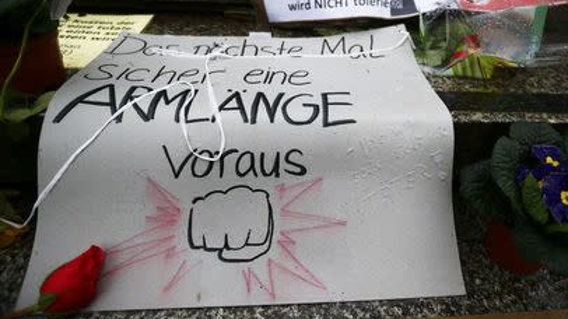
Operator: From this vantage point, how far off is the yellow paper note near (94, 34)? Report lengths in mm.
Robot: Approx. 784 mm
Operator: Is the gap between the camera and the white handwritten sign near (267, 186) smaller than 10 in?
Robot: No
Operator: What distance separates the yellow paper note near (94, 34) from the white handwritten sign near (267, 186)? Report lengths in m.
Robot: Approx. 0.353 m
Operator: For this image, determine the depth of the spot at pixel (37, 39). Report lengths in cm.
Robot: Approx. 60.5 cm
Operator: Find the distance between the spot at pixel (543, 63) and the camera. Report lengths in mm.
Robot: Approx. 821 mm
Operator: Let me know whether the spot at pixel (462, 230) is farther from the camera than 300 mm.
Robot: Yes
